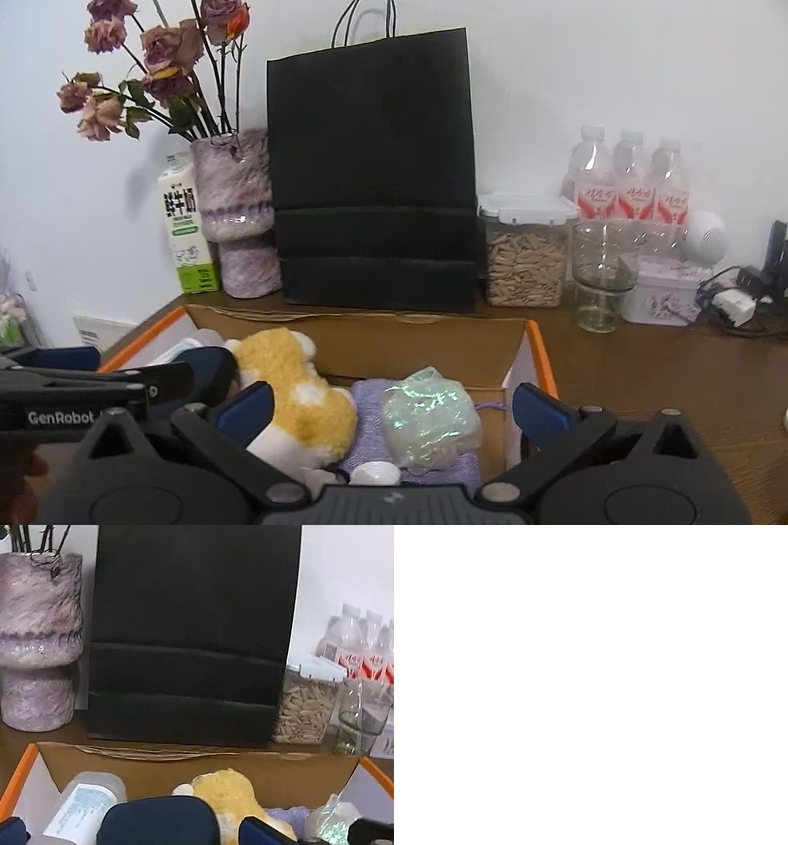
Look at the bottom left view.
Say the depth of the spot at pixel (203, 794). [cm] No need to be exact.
21 centimeters or so.
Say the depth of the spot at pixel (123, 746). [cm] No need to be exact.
I'd say 42 centimeters.
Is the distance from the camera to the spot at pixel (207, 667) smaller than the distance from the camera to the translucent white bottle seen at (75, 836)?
no
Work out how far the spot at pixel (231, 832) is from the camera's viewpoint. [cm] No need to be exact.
Estimated at 19 centimeters.
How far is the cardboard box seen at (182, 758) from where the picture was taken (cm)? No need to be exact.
Roughly 28 centimeters.
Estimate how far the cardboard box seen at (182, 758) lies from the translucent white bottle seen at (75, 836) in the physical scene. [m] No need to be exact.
I get 0.13 meters.
